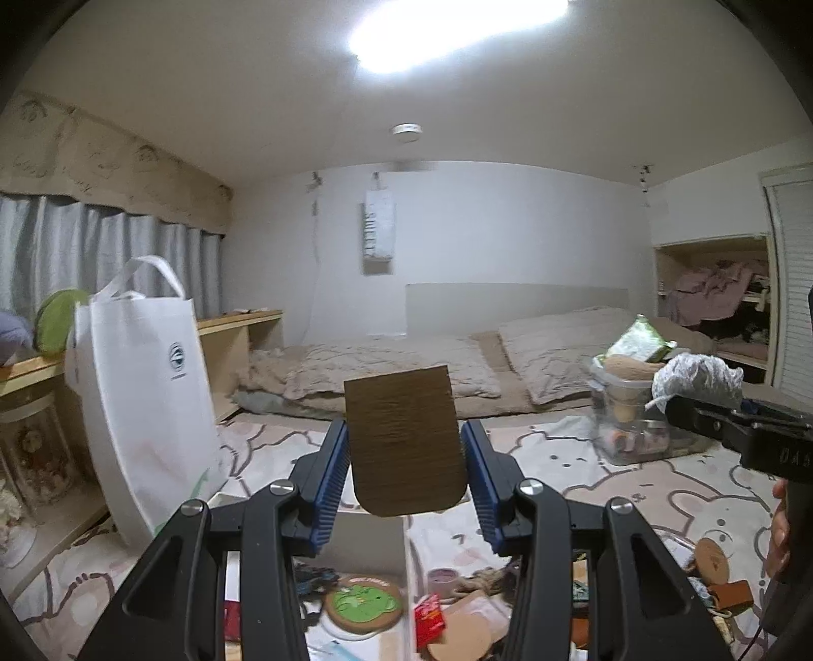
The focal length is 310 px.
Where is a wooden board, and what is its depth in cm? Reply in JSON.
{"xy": [407, 460], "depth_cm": 10.6}
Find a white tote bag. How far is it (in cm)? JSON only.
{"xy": [173, 467], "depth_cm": 34.8}
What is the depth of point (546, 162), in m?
1.147
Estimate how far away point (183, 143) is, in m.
0.722
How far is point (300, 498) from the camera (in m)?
0.074
